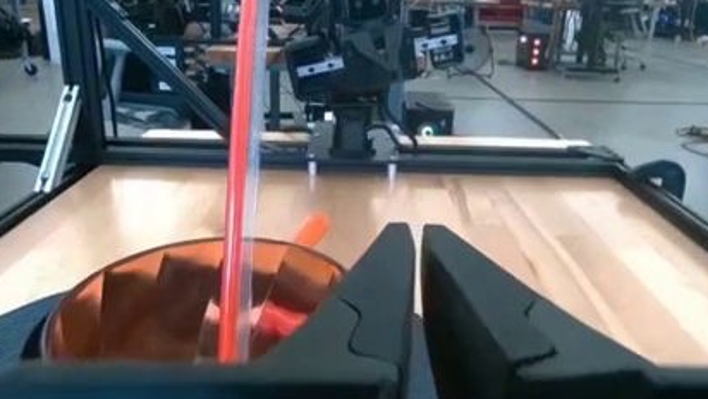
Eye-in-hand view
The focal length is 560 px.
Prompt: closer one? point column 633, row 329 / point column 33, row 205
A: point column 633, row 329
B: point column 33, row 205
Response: A

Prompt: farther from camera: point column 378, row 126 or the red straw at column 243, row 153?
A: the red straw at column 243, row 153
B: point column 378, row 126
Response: B

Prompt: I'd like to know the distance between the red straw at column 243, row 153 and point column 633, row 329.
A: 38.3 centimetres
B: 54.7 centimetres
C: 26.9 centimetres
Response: A

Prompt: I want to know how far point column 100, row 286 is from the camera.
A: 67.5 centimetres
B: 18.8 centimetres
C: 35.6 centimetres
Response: B

